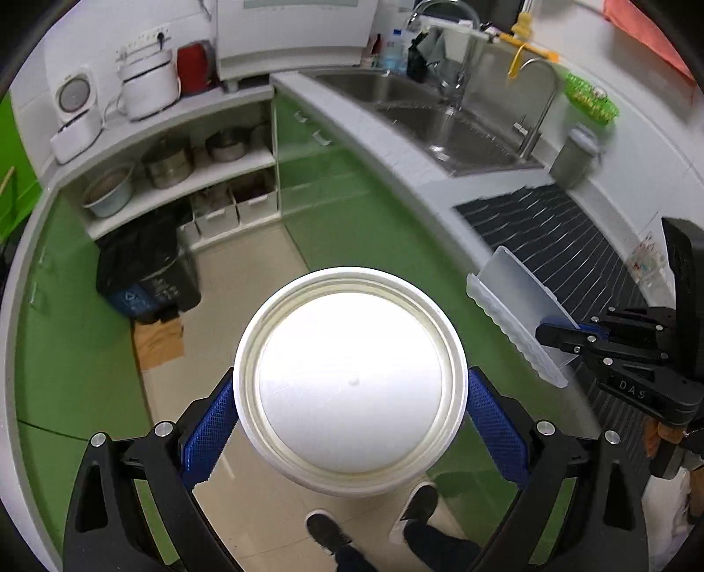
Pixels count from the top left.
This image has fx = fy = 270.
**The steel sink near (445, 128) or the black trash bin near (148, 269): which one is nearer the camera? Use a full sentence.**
The nearer to the camera, of the steel sink near (445, 128) and the black trash bin near (148, 269), is the steel sink.

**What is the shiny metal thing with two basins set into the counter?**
A kitchen sink.

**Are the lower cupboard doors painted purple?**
No, they're green.

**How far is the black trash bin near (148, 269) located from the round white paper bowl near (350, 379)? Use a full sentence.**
The distance of the black trash bin near (148, 269) from the round white paper bowl near (350, 379) is about 101.4 cm.

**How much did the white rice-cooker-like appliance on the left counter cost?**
The photo can't show its price.

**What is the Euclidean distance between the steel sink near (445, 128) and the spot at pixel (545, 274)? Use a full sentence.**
A straight line from the steel sink near (445, 128) to the spot at pixel (545, 274) would be 57.7 cm long.

